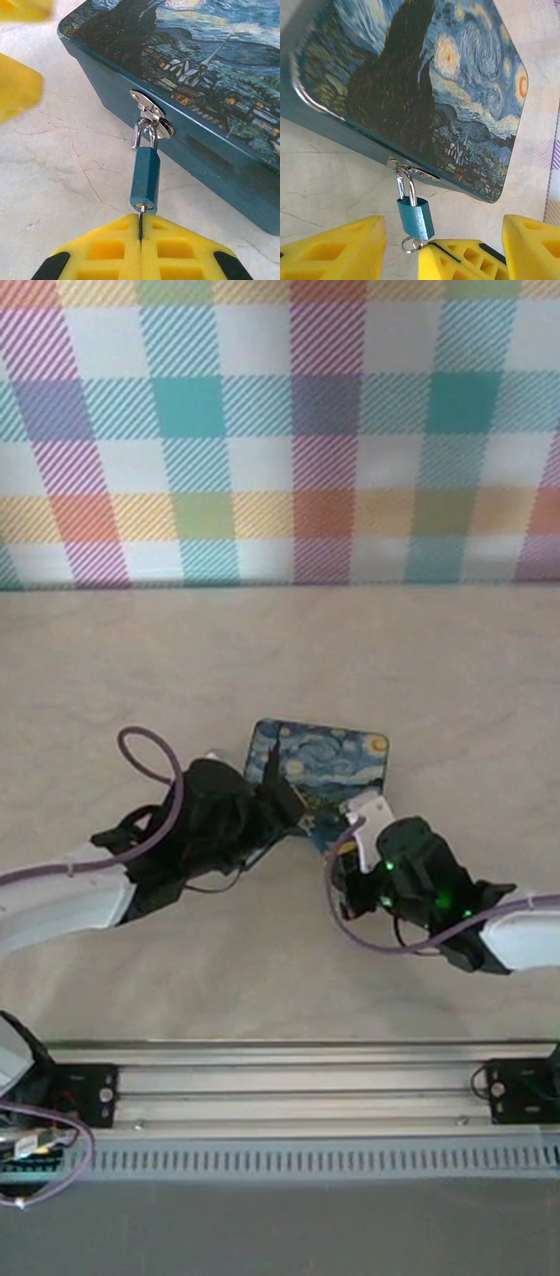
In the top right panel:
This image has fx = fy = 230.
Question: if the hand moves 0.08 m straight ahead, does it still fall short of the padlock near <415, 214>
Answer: nope

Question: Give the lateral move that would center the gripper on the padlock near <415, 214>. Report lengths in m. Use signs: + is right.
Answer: -0.017

